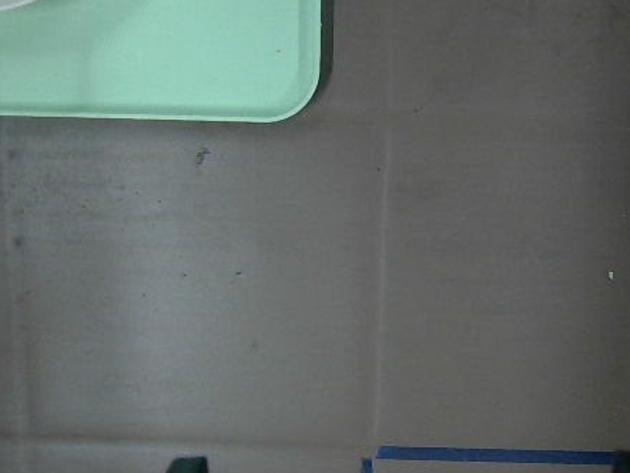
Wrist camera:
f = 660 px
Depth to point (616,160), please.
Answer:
Roughly 42 cm.
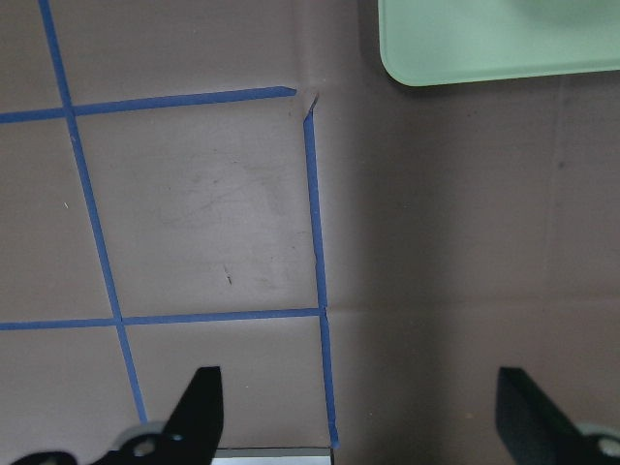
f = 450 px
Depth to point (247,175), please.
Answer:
Roughly 47 cm.
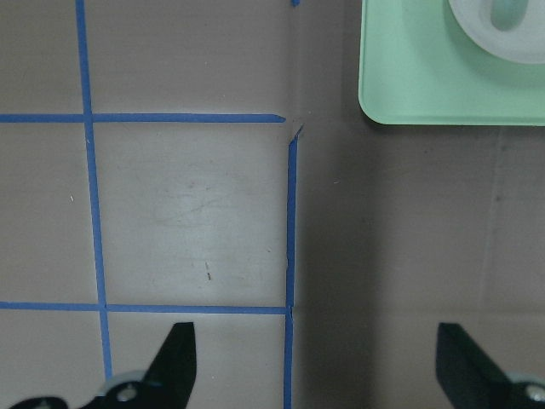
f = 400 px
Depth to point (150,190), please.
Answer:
Roughly 48 cm.
